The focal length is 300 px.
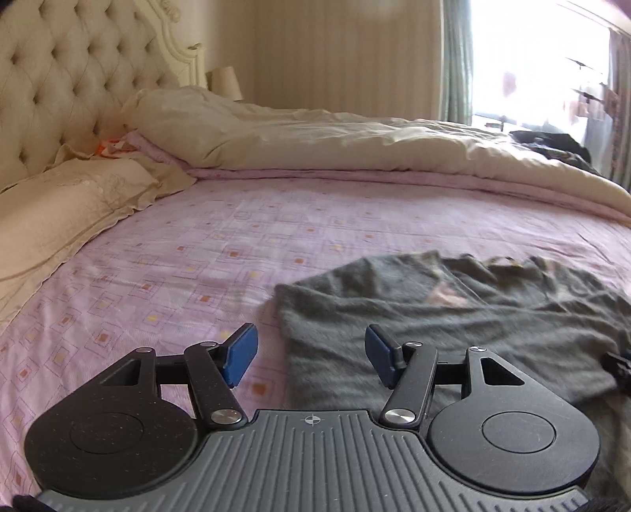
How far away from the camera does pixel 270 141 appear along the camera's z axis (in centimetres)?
61.0

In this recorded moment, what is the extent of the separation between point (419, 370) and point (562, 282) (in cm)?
33.3

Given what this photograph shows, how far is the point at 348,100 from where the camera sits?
1.878m

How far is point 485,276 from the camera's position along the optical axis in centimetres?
28.2

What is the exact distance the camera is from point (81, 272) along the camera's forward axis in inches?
12.28

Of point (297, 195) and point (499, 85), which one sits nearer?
point (297, 195)

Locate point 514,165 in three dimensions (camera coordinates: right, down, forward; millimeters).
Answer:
(492, -235, 556)

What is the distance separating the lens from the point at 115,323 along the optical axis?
0.233 meters

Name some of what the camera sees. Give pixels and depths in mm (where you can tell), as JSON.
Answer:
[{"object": "tufted headboard", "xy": [59, 87]}, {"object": "pillow", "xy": [67, 205], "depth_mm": 375}]

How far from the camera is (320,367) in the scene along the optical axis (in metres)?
0.181

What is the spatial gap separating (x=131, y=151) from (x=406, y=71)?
179.8 cm

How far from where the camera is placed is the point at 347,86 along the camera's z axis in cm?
182.3

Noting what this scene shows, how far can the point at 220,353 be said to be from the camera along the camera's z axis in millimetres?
99

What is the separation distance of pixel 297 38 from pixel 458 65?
1.261m

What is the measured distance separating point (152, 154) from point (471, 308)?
733mm

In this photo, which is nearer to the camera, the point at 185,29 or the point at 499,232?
the point at 499,232

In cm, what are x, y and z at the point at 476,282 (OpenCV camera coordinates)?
(17.4, 2.1, 27.4)

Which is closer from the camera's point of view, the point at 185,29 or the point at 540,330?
the point at 540,330
